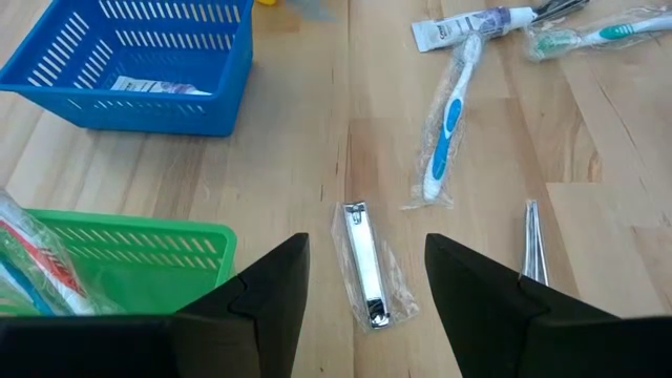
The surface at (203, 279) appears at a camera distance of 21.0 centimetres.
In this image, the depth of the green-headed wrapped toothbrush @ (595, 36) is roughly 29.6 centimetres.
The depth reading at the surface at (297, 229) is 22.8 centimetres.
